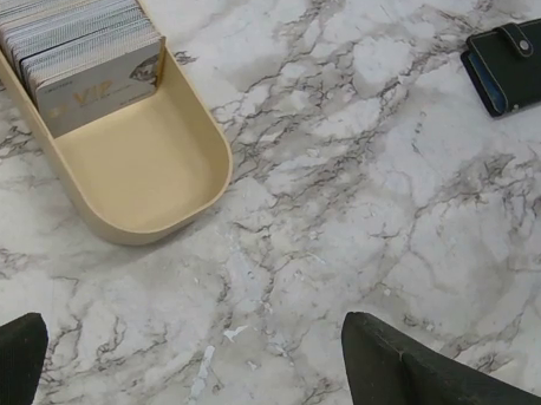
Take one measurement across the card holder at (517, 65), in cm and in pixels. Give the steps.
Real size: about 8.0 cm
Edge pixels: (503, 25), (531, 104)
Apparent size = sqrt((531 - 503)^2 + (104 - 25)^2) = 84 px
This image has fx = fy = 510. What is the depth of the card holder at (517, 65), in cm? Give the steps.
Distance from the camera = focal length * real size / apparent size = 510 * 8.0 / 84 = 48.6 cm
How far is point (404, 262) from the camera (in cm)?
40.9
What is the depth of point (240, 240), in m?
0.371
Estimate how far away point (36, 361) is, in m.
0.141
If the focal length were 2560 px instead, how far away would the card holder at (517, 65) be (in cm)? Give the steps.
Distance from the camera = focal length * real size / apparent size = 2560 * 8.0 / 84 = 243.8 cm
